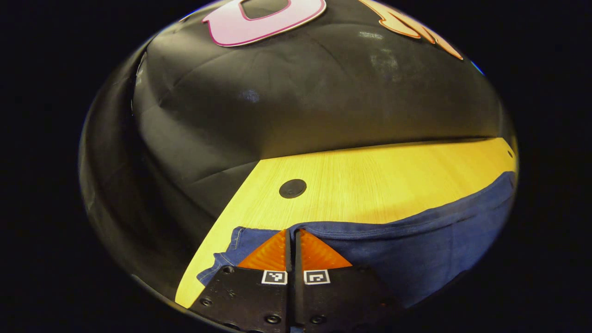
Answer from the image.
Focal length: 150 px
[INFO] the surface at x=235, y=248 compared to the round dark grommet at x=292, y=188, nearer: the surface at x=235, y=248
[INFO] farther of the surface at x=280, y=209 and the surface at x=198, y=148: the surface at x=198, y=148
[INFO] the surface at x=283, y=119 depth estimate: 29.9 centimetres
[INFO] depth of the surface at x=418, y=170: 21.1 centimetres
